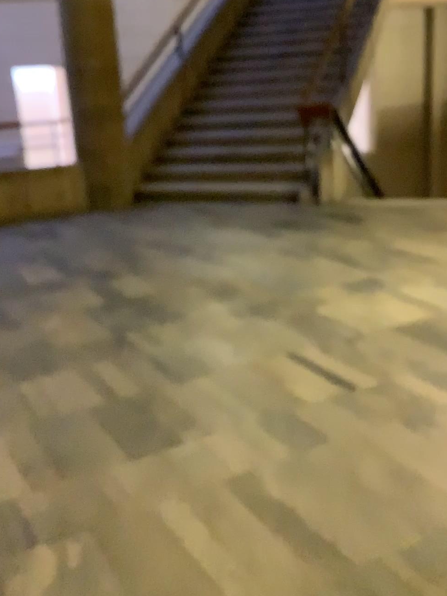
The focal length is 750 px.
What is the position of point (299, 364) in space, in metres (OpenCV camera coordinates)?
(0.35, 0.30, 3.44)

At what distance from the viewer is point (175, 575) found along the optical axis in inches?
82.1

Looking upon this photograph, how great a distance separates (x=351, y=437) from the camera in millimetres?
2770

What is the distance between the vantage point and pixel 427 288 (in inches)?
174

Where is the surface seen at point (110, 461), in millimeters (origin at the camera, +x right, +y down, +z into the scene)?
(-405, 583, 2705)

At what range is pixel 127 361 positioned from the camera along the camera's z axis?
3588mm

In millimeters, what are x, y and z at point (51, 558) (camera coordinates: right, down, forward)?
(-493, 744, 2181)

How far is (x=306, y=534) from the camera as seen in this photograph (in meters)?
2.23

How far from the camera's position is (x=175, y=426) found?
293 centimetres

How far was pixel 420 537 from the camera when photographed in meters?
2.18

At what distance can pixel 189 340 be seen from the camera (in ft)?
12.5

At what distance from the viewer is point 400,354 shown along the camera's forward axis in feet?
11.5
